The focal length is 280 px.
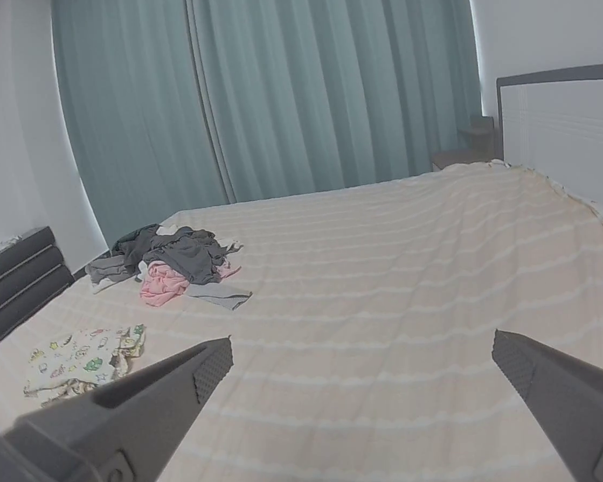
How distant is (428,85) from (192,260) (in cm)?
154.7

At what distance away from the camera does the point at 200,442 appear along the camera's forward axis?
387 millimetres

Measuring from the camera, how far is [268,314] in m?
0.653

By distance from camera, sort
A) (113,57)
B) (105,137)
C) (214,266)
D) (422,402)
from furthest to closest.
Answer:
(105,137) > (113,57) > (214,266) > (422,402)

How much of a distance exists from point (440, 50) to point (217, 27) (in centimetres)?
139.2

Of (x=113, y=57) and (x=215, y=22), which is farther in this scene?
(x=113, y=57)

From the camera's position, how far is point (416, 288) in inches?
22.83

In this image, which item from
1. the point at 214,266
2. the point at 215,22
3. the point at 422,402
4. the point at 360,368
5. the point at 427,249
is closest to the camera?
the point at 422,402

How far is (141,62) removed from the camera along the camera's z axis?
5.472ft

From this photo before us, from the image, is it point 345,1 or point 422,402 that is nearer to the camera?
point 422,402

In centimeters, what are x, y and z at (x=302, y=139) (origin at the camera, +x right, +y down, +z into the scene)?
(-0.5, -62.3, 166.3)

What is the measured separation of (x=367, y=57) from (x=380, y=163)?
2.109 feet

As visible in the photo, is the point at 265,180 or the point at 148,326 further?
the point at 265,180

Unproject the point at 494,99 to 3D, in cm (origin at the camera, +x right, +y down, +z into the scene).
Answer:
(100.2, -73.0, 112.0)

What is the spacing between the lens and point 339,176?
67.62 inches

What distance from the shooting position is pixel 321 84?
147.4 centimetres

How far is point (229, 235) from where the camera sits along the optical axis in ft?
3.960

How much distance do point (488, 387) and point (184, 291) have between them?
805 millimetres

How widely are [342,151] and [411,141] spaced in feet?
1.438

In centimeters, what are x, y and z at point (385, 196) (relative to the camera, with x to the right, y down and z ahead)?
(36.3, -19.0, 117.3)

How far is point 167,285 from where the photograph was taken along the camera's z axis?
0.821 m

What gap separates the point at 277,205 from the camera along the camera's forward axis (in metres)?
1.447

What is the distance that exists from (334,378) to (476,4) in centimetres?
182.1
